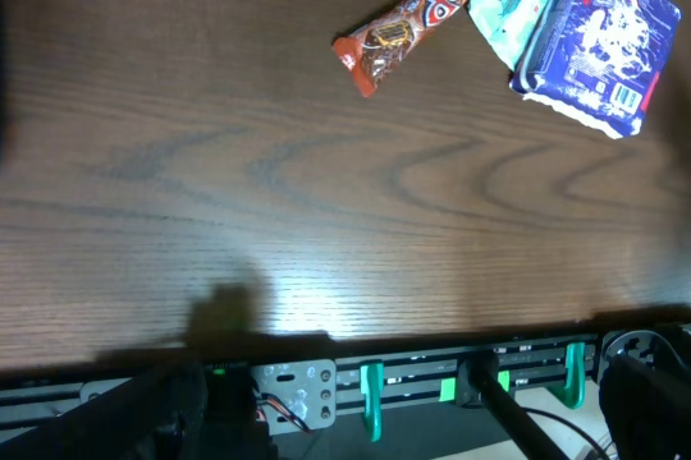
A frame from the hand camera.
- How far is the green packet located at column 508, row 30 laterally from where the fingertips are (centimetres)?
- right by 9.4 cm
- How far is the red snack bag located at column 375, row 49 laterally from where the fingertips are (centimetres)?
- left by 2.3 cm
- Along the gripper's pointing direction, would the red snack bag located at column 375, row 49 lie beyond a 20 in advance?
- no
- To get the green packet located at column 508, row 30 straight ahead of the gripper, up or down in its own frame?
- up
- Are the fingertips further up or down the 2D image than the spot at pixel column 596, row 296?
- down
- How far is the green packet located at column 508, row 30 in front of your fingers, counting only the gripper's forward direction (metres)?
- 0.340 m
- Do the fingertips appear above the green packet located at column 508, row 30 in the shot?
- no
